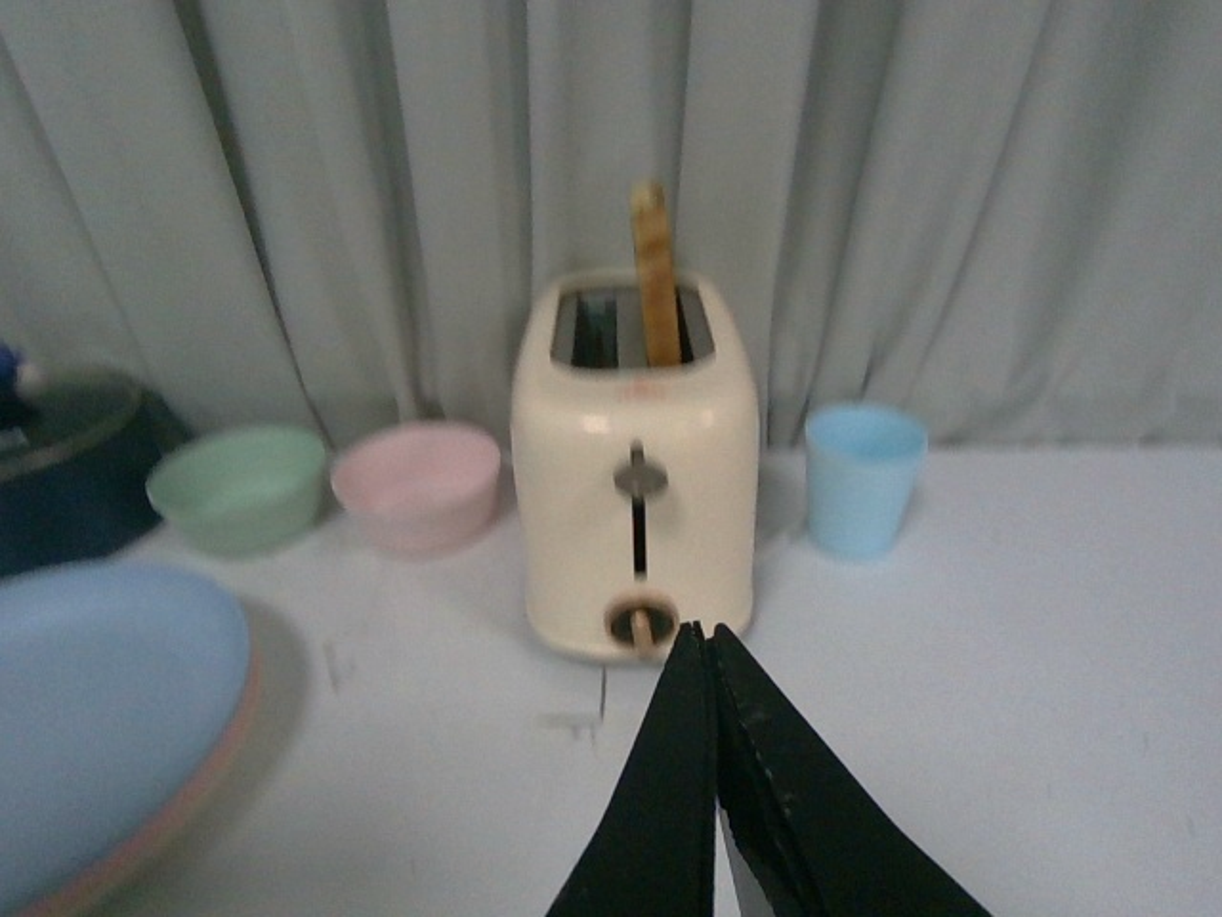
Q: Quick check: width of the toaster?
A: The estimated width of the toaster is 12.3 cm.
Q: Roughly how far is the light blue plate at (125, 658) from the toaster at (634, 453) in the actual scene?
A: The distance from the light blue plate at (125, 658) to the toaster at (634, 453) is 32.9 cm.
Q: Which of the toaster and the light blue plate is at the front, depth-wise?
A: Between the toaster and the light blue plate, the lens is nearest to the toaster.
